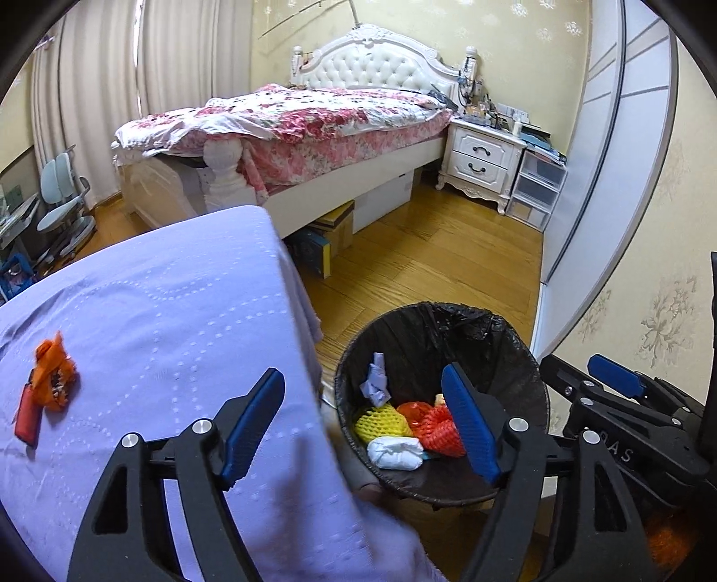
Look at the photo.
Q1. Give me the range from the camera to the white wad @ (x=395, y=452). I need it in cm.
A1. 27.0 centimetres

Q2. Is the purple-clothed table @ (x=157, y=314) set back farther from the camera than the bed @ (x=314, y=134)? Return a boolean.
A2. False

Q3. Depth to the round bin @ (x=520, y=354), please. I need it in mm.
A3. 329 millimetres

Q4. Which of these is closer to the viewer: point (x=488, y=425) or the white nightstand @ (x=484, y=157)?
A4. Point (x=488, y=425)

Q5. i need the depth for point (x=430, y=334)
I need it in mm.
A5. 371 millimetres

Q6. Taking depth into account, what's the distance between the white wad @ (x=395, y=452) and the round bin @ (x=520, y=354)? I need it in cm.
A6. 21.4 centimetres

